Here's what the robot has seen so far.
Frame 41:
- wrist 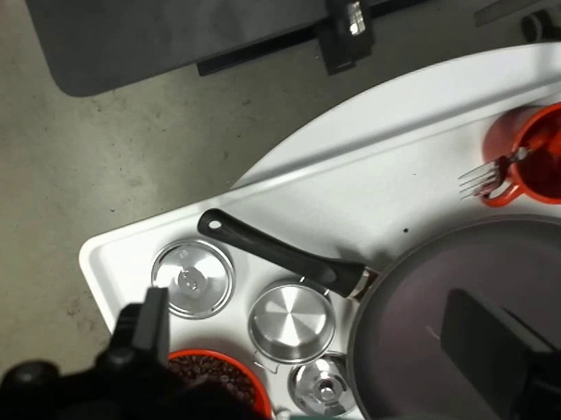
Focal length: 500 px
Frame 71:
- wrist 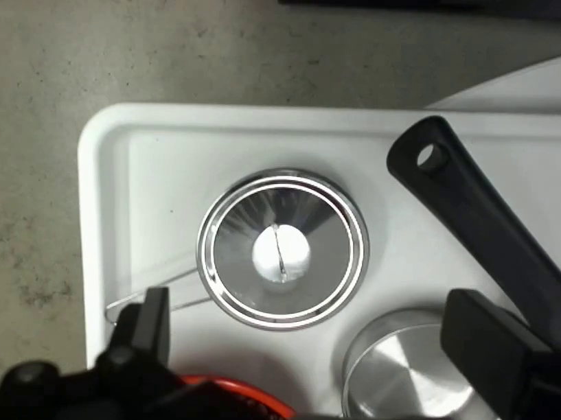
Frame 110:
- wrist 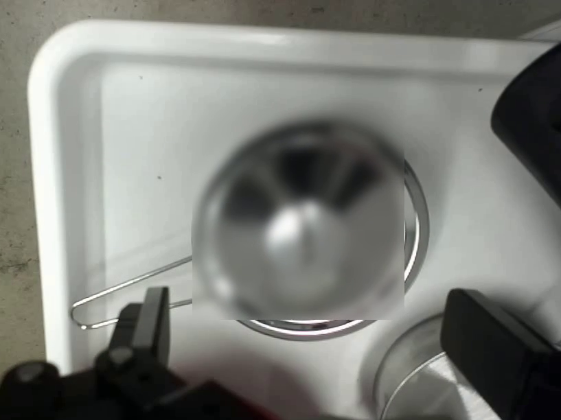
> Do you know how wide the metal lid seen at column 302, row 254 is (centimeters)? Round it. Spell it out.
nine centimetres
